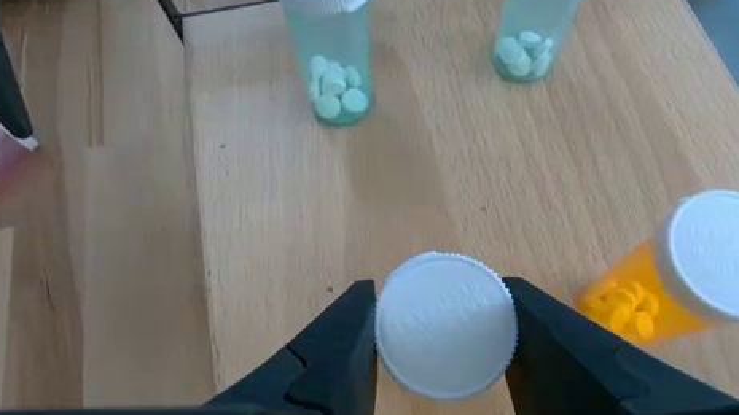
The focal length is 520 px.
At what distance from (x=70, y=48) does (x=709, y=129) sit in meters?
0.411

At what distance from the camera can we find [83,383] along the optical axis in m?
0.293

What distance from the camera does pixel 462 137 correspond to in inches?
6.97

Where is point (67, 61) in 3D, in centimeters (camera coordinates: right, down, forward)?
(-21.9, -10.7, 38.4)

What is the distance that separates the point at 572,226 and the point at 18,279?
321mm

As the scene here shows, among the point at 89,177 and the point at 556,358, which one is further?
the point at 89,177

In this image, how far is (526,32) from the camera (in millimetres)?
169

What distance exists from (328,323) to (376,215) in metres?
0.086

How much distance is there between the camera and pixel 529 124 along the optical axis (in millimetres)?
178

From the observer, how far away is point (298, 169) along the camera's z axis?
0.175 meters

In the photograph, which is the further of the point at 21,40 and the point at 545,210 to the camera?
the point at 21,40

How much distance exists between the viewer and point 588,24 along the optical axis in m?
0.194

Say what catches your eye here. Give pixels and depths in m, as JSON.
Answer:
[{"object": "orange bottle", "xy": [703, 275], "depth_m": 0.094}, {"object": "white ribbed cap", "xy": [446, 325], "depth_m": 0.090}]

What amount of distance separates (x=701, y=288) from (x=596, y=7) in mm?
143

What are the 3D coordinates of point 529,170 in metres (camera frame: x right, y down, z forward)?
(0.054, -0.012, 0.171)

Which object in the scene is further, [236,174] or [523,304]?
[236,174]

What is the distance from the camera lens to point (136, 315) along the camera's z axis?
0.308 m

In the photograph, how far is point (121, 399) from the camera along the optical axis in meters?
0.289
